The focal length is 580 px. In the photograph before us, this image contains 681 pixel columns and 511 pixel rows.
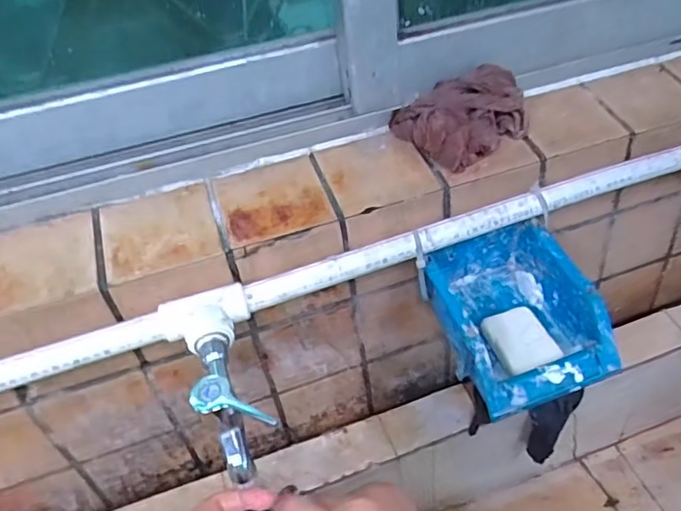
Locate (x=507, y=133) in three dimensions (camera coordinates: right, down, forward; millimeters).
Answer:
(168, -123, 575)

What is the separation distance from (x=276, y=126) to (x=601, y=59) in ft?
1.229

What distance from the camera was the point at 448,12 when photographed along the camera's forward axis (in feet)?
1.844

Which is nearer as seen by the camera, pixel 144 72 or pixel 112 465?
pixel 144 72

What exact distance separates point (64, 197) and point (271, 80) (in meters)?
0.226

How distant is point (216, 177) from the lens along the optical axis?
0.574m

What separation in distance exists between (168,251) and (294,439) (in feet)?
1.004

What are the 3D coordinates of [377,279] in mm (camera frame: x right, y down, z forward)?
(37, 24, 580)

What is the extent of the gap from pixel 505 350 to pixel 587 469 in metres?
0.382

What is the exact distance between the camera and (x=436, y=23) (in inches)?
22.16

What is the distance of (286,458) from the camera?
2.163ft

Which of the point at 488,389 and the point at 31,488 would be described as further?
the point at 31,488

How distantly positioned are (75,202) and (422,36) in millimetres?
366

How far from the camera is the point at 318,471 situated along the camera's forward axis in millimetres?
638

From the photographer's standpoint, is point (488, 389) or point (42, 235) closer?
point (488, 389)

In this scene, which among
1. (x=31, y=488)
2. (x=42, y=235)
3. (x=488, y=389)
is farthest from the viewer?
(x=31, y=488)

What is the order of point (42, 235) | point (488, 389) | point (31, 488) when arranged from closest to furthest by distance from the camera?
1. point (488, 389)
2. point (42, 235)
3. point (31, 488)

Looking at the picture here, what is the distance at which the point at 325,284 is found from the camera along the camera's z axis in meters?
0.529

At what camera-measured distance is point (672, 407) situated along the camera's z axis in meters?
0.818

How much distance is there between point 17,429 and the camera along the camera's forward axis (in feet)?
1.843

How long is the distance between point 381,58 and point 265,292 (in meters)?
0.252

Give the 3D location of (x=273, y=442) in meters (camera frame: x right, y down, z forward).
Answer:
(-0.079, 0.221, 0.692)

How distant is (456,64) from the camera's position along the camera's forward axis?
58.0cm
